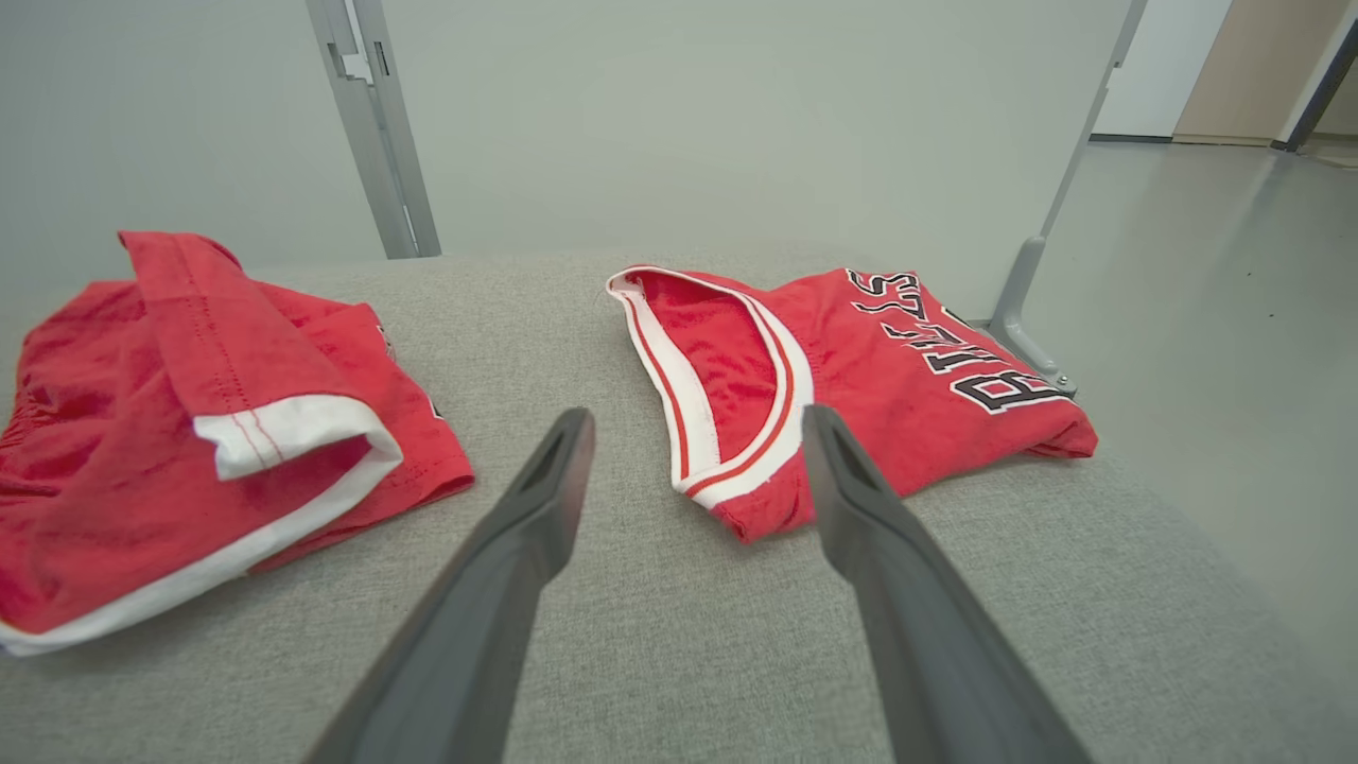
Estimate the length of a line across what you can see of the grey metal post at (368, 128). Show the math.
True span ≈ 7.6 cm
Edges: (346, 134), (408, 118)
Span in the image = √((408 − 346)² + (134 − 118)²) = 64 px
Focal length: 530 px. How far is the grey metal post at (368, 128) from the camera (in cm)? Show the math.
Depth = focal length × true span ÷ span in the image = 530 × 7.6 ÷ 64 = 62.9 cm
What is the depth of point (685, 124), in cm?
68.9
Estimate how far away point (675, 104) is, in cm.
67.1
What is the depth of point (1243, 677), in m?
0.178
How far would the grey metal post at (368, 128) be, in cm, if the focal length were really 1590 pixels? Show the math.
Depth = focal length × true span ÷ span in the image = 1590 × 7.6 ÷ 64 = 188.8 cm
